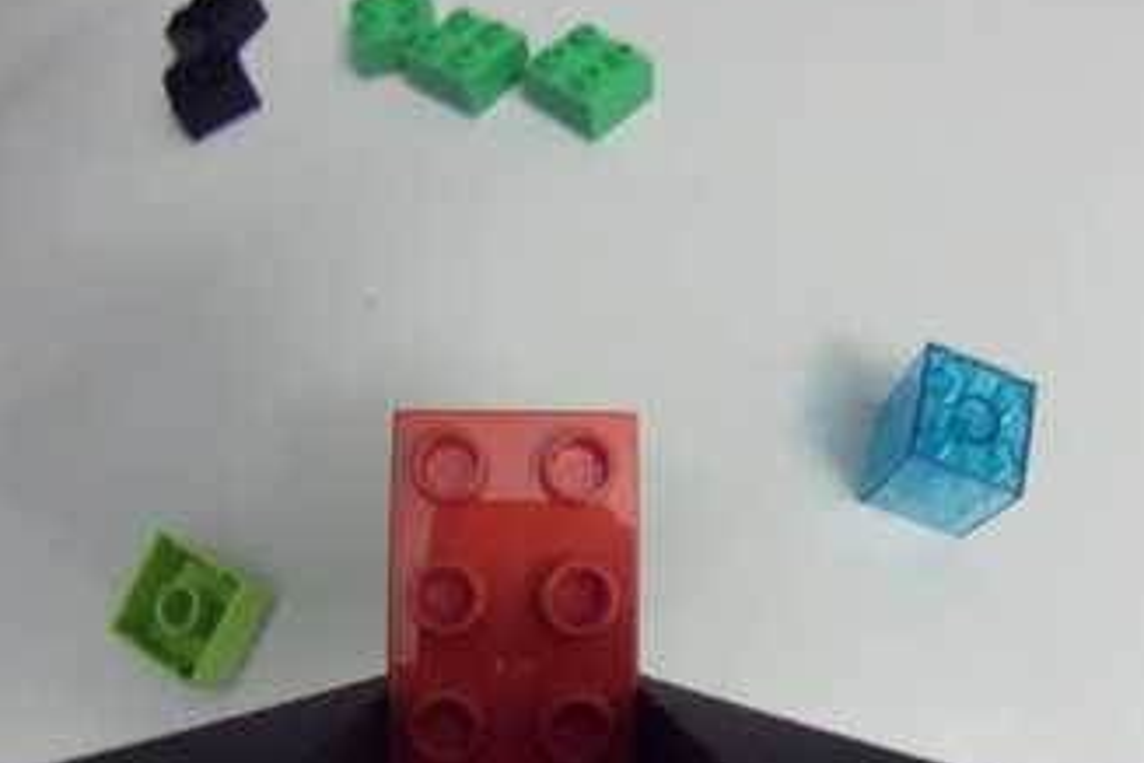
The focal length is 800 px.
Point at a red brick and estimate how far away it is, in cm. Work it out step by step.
Position in the image: (516, 652)
Opposite edges: (386, 654), (638, 654)
Apparent size = 638 − 386 = 252 px
Actual size ≈ 3.1 cm
Depth = focal length × actual size ÷ apparent size = 800 × 3.1 ÷ 252 = 9.8 cm
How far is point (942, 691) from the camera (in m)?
0.181
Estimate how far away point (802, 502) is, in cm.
20.1
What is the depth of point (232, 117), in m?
0.268
